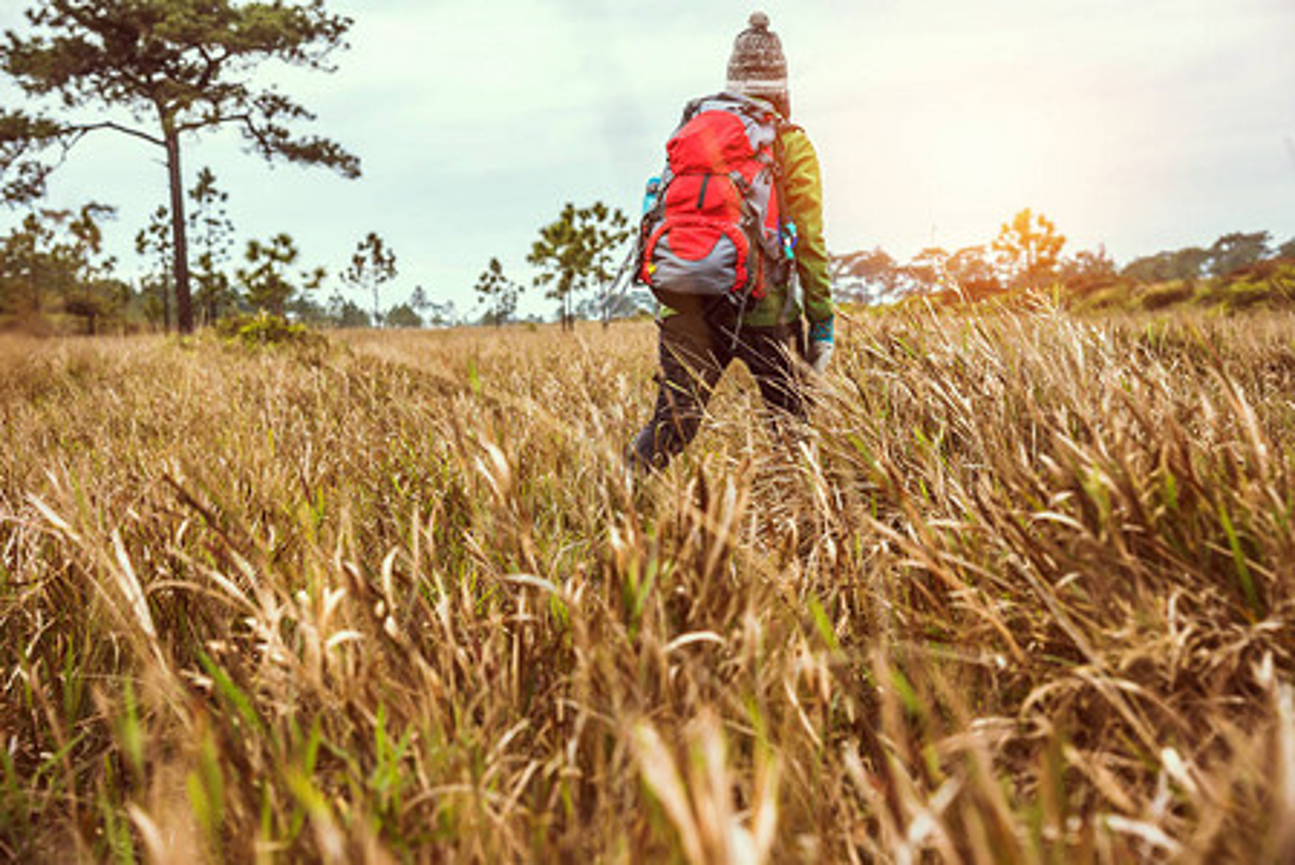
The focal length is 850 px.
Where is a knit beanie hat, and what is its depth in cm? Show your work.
Position in the image: (757, 61)
Edge pixels: (757, 12), (759, 96)
Span in pixels = sqrt((759 - 757)**2 + (96 - 12)**2) = 84 px
Real span ~ 26.0 cm
Depth = focal length * real span / span in pixels = 850 * 26.0 / 84 = 263.1 cm
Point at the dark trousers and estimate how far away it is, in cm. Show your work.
Position in the image: (705, 370)
Edge pixels: (630, 454), (800, 324)
Span in pixels = sqrt((800 - 630)**2 + (454 - 324)**2) = 214 px
Real span ~ 65.1 cm
Depth = focal length * real span / span in pixels = 850 * 65.1 / 214 = 258.6 cm
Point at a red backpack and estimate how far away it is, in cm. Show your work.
Position in the image: (719, 206)
Edge pixels: (699, 298), (739, 96)
Span in pixels = sqrt((739 - 699)**2 + (298 - 96)**2) = 206 px
Real span ~ 58.3 cm
Depth = focal length * real span / span in pixels = 850 * 58.3 / 206 = 240.6 cm
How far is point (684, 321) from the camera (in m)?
2.563
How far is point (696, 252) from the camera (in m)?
2.359
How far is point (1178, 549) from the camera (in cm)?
133.1
